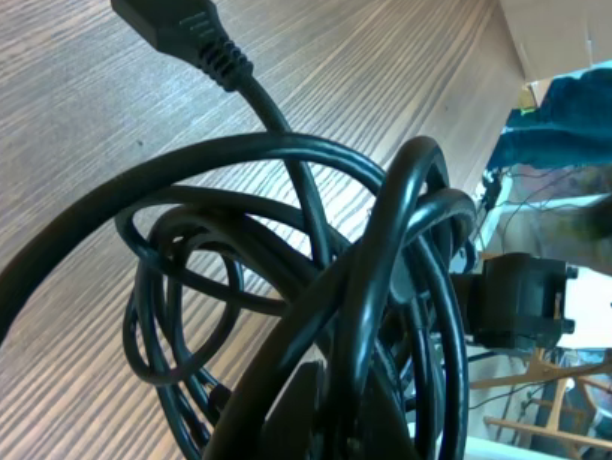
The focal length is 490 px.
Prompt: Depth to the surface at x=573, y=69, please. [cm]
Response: ~75.8 cm

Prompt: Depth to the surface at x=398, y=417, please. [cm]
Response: ~7.2 cm

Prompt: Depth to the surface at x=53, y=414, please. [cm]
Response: ~28.2 cm

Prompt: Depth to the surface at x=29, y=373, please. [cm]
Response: ~27.4 cm

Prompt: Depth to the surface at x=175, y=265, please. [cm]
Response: ~13.5 cm

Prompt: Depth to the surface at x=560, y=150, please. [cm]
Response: ~141.6 cm

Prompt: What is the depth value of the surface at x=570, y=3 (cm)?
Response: ~69.6 cm

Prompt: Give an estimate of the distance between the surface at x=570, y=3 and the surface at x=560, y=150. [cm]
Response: ~81.7 cm

